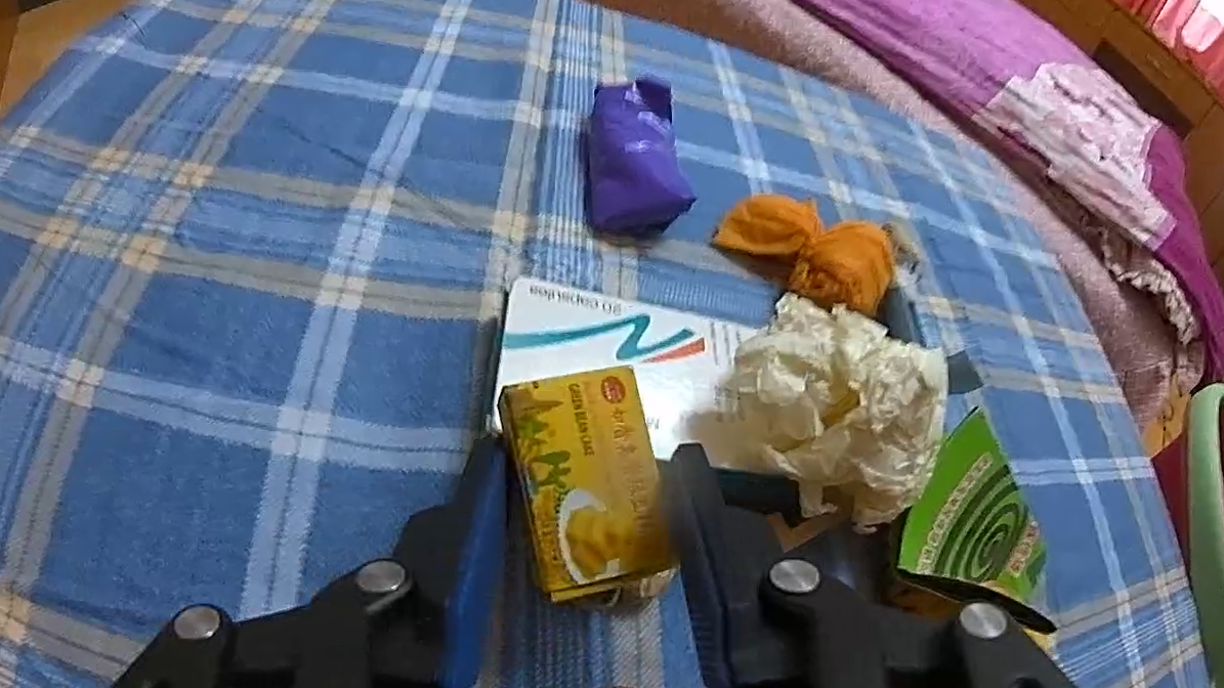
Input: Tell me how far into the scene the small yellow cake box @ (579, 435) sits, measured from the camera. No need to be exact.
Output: About 12 cm.
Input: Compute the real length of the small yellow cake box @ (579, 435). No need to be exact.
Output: About 4 cm.
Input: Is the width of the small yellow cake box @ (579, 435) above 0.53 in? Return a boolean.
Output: True
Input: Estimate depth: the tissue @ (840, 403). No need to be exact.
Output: About 13 cm.
